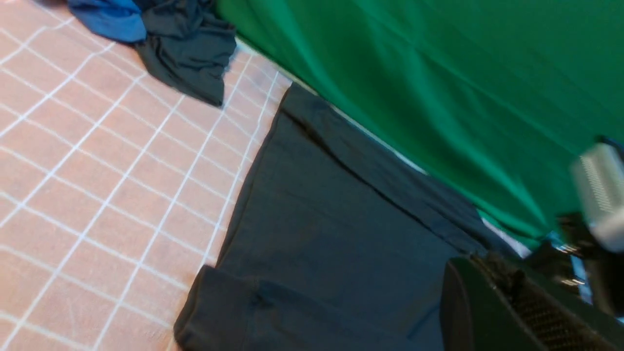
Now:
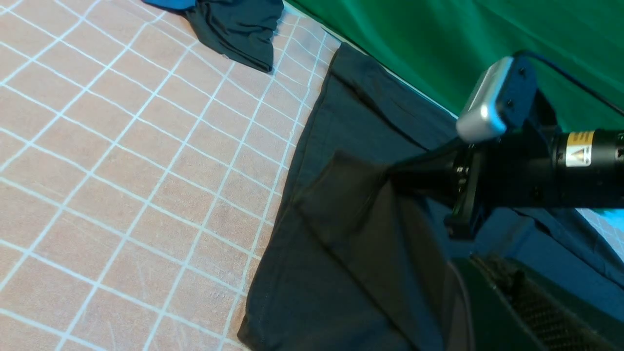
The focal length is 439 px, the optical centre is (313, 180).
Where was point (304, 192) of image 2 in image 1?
[250, 227]
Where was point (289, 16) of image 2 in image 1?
[241, 54]
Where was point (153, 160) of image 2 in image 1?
[91, 192]
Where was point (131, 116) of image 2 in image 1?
[70, 146]
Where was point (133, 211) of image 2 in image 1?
[66, 245]
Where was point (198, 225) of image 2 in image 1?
[135, 261]
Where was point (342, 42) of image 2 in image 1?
[293, 81]
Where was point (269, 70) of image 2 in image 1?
[219, 105]
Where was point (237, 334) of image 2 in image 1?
out of view
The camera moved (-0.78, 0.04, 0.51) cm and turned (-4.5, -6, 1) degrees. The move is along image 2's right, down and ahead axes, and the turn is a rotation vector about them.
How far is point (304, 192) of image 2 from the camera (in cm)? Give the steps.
Match in image 1: (250, 227)
Lens distortion: small
Without the rotation = (250, 227) rotated by (4.5, 6, -1) degrees = (297, 193)
Disparity in x = 297 - 304 = -7 px, too small to triangulate
Depth ≈ 46.4 cm
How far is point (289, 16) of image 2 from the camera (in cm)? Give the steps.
Match in image 1: (241, 54)
Lens distortion: small
Without the rotation = (241, 54) rotated by (4.5, 6, -1) degrees = (284, 18)
Disparity in x = 284 - 289 = -5 px, too small to triangulate
Depth ≈ 66.7 cm
